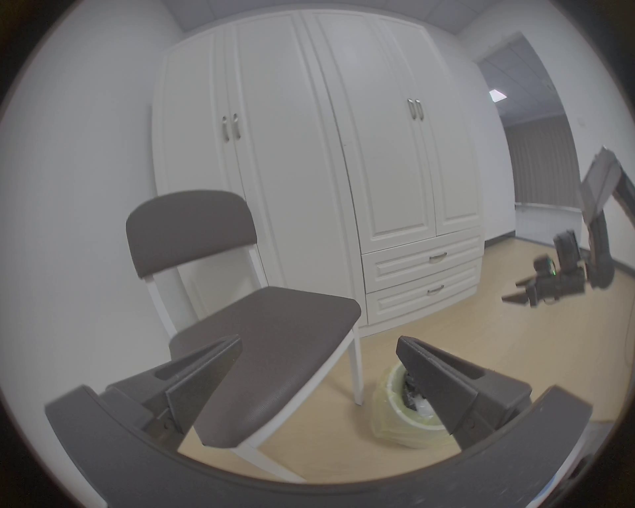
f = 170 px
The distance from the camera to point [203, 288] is 66.2 centimeters.
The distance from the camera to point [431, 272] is 75.3 centimeters.
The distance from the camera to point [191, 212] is 41.3 centimeters.
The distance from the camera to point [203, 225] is 43.8 centimeters.
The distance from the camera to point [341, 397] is 52.0 centimeters.
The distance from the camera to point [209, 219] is 45.2 centimeters.
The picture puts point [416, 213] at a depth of 68.1 centimeters.
